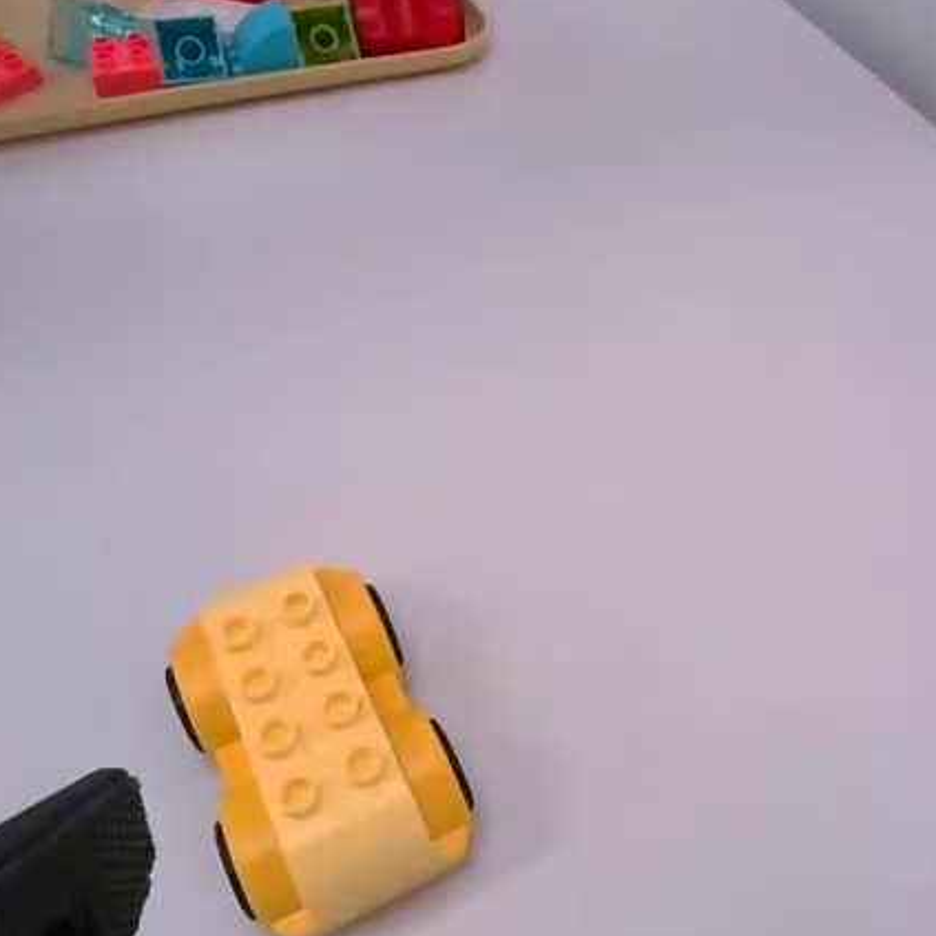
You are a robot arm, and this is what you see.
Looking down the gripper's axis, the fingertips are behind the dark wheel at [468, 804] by 3.8 inches.
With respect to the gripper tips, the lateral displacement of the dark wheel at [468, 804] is 0.9 inches to the left.
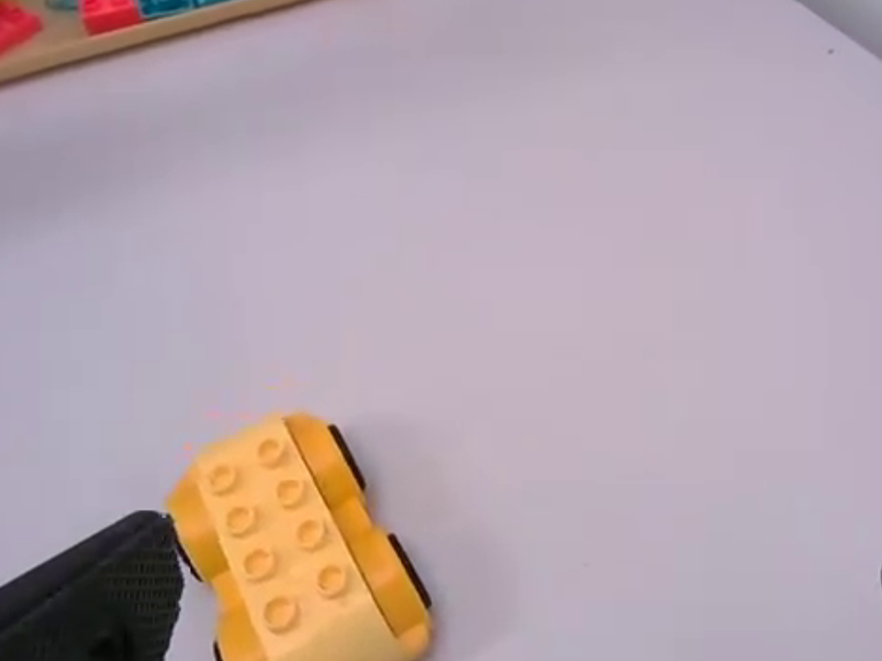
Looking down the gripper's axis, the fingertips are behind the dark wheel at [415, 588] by 3.5 inches.
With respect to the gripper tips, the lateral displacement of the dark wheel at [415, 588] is 1.3 inches to the left.
